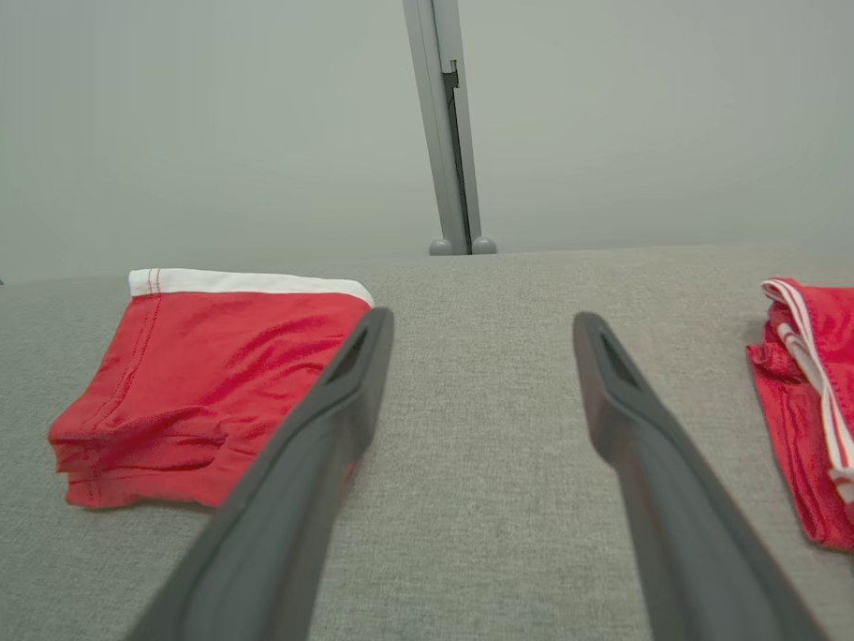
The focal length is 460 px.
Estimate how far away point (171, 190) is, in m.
0.755
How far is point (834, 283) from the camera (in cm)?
35.0
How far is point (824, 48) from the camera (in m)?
0.536
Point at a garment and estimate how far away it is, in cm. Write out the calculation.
Position in the image: (226, 342)
Edges: (87, 506), (262, 273)
Apparent size = √((262 − 87)² + (506 − 273)²) = 291 px
True size ≈ 15.9 cm
Depth = focal length × true size / apparent size = 460 × 15.9 / 291 = 25.1 cm
